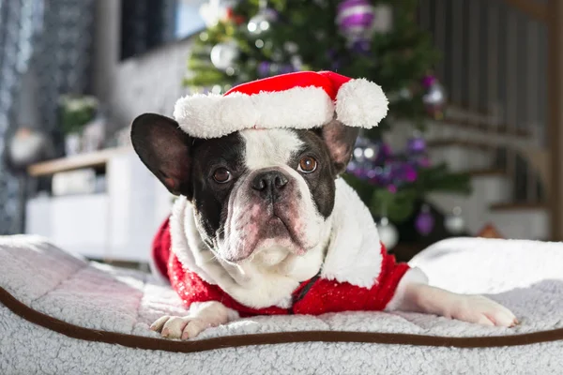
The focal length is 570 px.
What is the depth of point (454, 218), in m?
2.68
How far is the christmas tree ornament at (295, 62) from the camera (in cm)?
223.2
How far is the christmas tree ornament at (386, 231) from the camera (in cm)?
210.2
